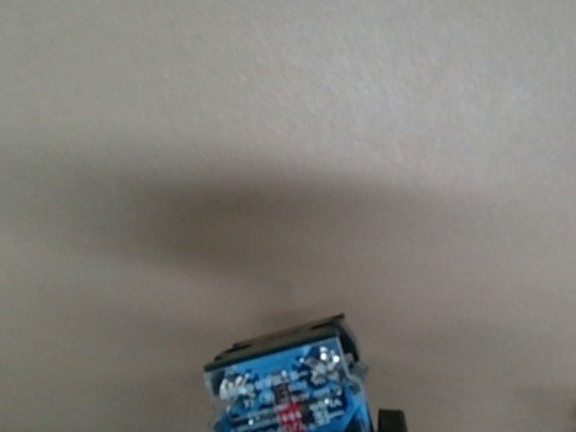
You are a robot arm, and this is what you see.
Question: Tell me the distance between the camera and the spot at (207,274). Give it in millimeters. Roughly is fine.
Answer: 209

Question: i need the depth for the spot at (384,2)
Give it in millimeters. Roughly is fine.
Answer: 192

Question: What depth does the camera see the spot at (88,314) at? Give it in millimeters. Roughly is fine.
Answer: 215

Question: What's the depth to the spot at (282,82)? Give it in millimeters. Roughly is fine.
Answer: 198

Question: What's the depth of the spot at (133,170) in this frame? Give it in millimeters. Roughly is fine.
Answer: 206

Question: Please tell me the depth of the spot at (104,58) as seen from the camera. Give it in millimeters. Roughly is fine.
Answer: 202

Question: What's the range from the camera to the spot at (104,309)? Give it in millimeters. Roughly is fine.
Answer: 214

